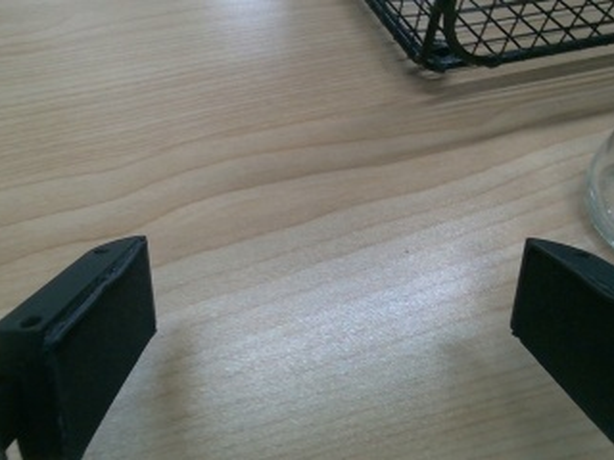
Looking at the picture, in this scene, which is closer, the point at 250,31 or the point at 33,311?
the point at 33,311

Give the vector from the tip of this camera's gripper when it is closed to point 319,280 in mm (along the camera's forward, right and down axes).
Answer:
(8, -3, 7)

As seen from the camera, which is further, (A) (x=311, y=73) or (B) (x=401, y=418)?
(A) (x=311, y=73)

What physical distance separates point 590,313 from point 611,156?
0.10 metres

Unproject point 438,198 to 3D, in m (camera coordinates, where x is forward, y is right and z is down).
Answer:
(0.139, 0.043, -0.011)

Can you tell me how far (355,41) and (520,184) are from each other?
95mm

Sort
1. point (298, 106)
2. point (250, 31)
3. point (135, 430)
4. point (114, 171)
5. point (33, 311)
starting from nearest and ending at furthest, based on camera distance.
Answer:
1. point (33, 311)
2. point (135, 430)
3. point (114, 171)
4. point (298, 106)
5. point (250, 31)

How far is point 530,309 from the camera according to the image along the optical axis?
0.09 metres

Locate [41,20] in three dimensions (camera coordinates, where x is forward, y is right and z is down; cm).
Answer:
(18.8, -12.3, -9.7)

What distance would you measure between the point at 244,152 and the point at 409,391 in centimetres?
9.4

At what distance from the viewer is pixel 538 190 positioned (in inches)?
5.60

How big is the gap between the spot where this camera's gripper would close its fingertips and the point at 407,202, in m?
0.04

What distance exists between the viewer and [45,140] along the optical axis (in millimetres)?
148

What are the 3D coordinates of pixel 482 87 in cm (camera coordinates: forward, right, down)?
(17.0, 7.1, -5.8)

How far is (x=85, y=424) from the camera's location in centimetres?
6.6

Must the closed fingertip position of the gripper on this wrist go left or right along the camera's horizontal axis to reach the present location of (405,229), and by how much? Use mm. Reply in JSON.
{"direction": "right", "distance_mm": 24}

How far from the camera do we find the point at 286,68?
174 millimetres

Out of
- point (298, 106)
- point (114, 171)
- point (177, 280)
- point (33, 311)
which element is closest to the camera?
point (33, 311)

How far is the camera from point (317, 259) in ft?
0.41

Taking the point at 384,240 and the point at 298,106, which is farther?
the point at 298,106

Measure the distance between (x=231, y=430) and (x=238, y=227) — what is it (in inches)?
2.30

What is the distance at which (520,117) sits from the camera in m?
0.16

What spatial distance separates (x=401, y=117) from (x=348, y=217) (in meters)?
0.05

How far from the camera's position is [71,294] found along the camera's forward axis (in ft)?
0.22

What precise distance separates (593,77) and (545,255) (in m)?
0.13

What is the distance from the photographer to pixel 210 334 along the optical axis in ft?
0.37

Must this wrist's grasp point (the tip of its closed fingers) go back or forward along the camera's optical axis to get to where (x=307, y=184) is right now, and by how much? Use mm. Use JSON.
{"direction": "forward", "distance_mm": 27}
